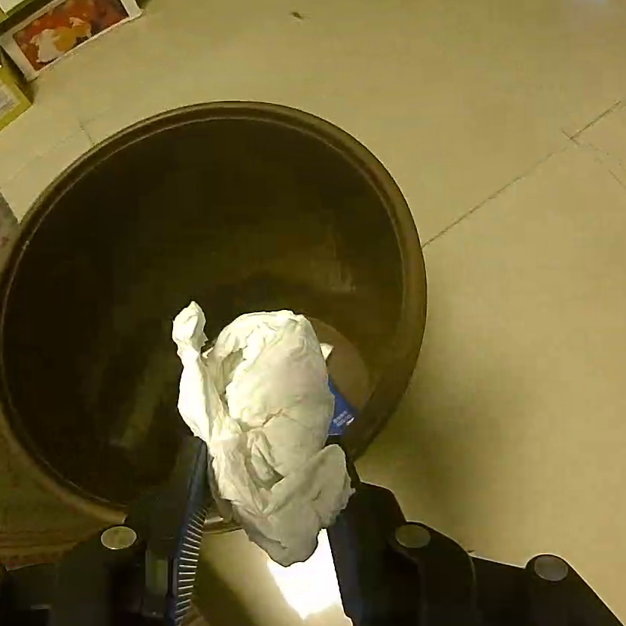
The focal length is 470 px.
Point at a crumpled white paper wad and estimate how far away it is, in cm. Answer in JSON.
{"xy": [268, 412], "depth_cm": 11.0}
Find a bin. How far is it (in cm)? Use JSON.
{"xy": [208, 119], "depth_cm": 27.6}
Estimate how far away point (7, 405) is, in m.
0.231
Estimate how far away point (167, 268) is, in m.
0.360
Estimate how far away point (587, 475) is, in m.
0.382
